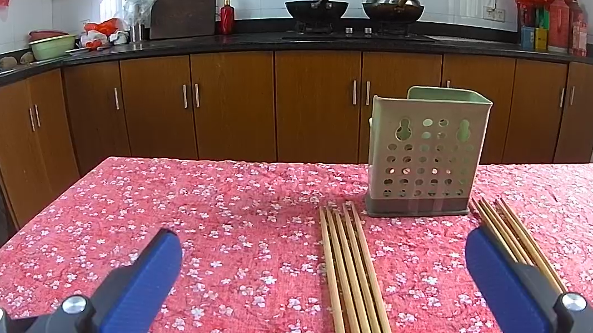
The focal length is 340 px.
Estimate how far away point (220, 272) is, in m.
0.291
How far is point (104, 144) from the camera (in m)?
1.508
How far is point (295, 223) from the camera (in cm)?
37.9
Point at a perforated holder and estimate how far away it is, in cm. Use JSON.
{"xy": [424, 153], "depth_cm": 36.6}
